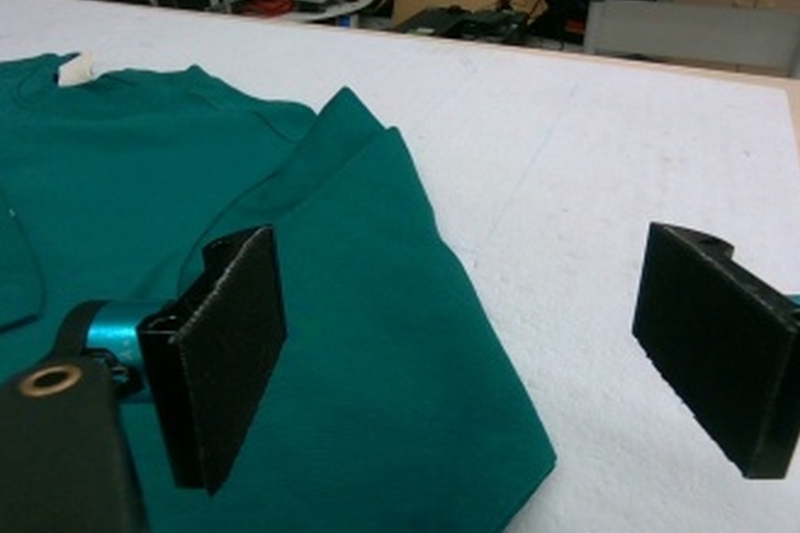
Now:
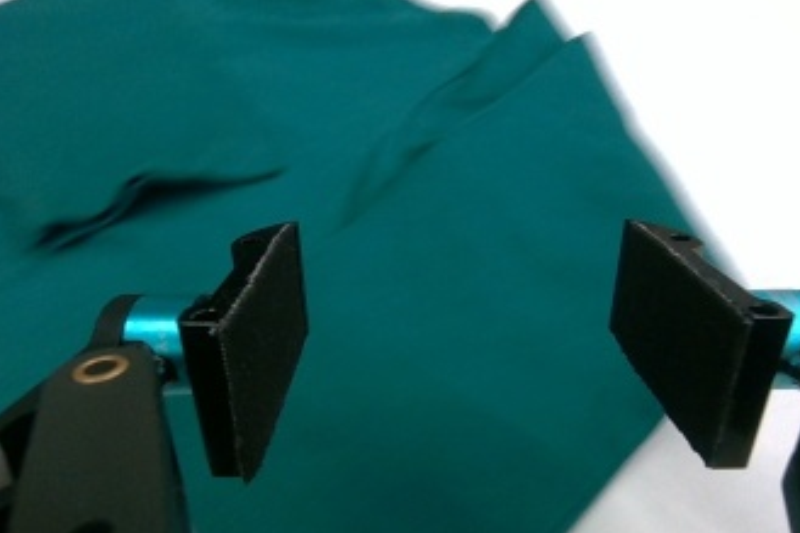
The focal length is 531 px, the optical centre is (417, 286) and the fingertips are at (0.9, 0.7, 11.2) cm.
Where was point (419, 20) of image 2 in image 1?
[236, 116]
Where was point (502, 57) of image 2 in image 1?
[308, 157]
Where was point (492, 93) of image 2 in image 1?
[297, 196]
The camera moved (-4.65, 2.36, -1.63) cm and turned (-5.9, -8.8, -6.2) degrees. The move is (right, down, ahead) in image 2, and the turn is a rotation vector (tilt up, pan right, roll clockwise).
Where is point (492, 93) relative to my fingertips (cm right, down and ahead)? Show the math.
Match in image 1: (297, 196)
Lens distortion: small
Without the rotation = (297, 196) rotated by (5.9, 8.8, 6.2) degrees = (392, 133)
Shift in x = 392 − 492 = -100 px
Pixels from centre = 392 − 417 = -25 px
Depth = (focal length × move right − pixels from centre × move ahead) / shift = (531 × (-4.65) − (-25) × (-1.63)) / (-100) = (-2469.15 − 40.75) / (-100) = -2509.9 / (-100) = 25.1 cm
Right of the camera = (x − centre x) × depth / focal length = (492 − 417) × 25.1 / 531 = 3.5 cm
Down from the camera = (y − centre y) × depth / focal length = (93 − 286) × 25.1 / 531 = -9.1 cm
From the fingertips = (right, down, depth) − fingertips = (3.5, -9.1, 25.1) − (0.9, 0.7, 11.2) = (2.6, -9.8, 13.9) cm
Between the fingers? no
